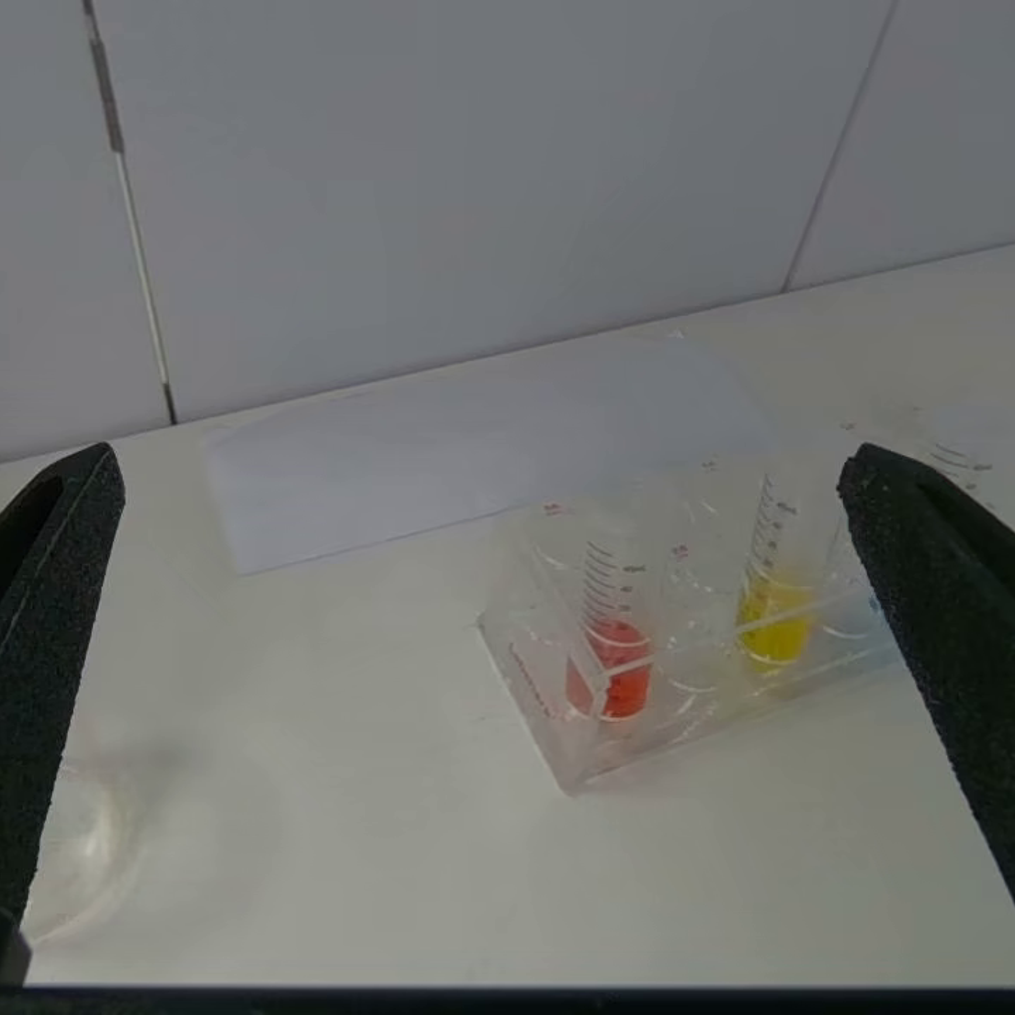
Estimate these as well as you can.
Estimate the distance from the camera to the white paper sheet.

The camera is 473 millimetres from the white paper sheet.

how long the white paper sheet in real life

It comes to about 303 millimetres.

